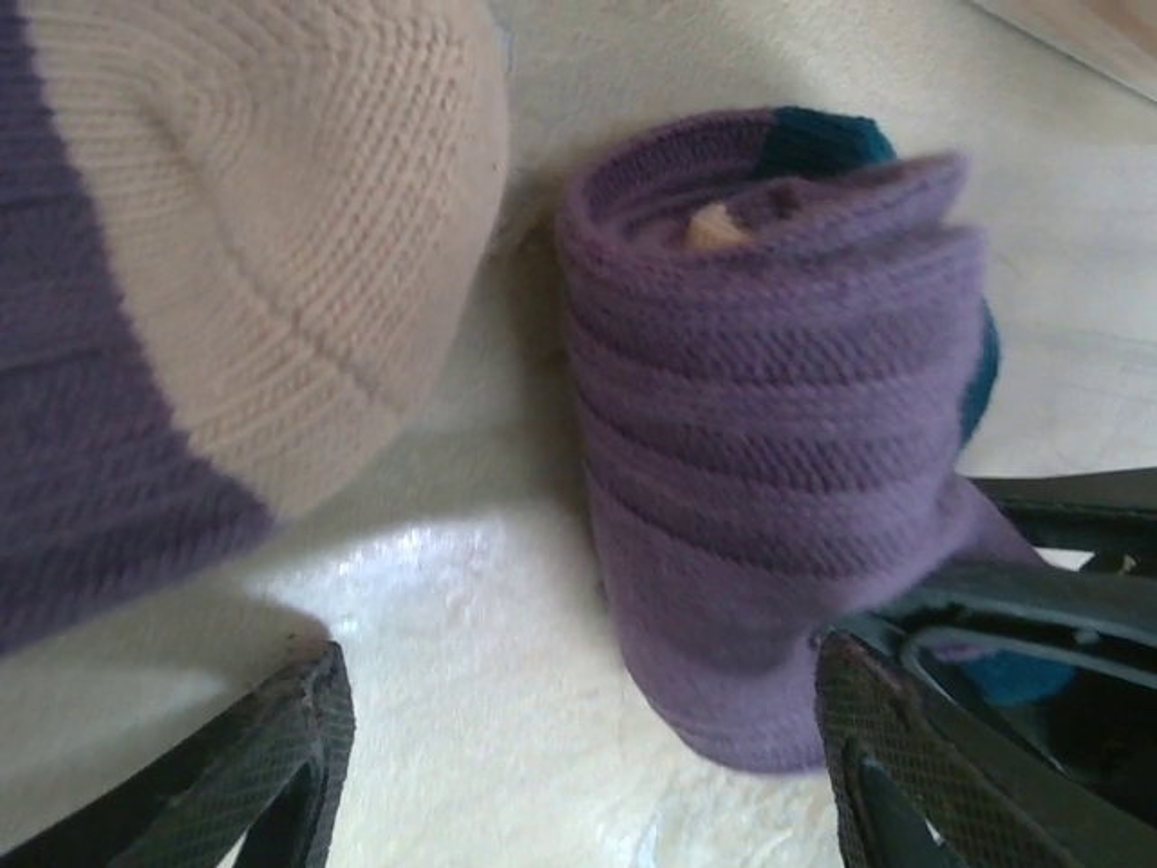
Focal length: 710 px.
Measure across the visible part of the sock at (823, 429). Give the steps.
Real size ≈ 4.7 cm
Edge pixels: (587, 471), (960, 405)
Size in the image = √((960 - 587)² + (471 - 405)²) = 379 px
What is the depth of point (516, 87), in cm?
8.8
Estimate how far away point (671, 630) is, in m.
0.102
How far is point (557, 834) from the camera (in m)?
0.138
